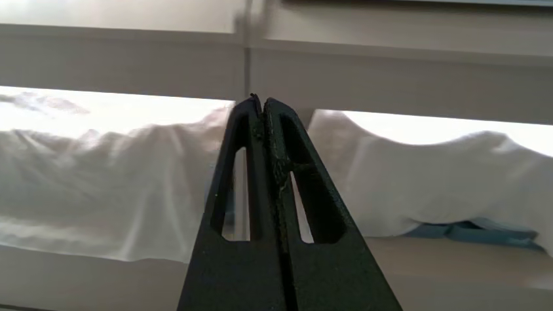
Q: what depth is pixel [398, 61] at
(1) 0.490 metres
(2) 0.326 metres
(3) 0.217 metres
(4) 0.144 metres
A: 1
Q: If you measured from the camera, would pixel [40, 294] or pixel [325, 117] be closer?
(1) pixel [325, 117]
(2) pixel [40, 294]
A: 1
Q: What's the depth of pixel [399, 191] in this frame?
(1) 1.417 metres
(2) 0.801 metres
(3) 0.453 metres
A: 2
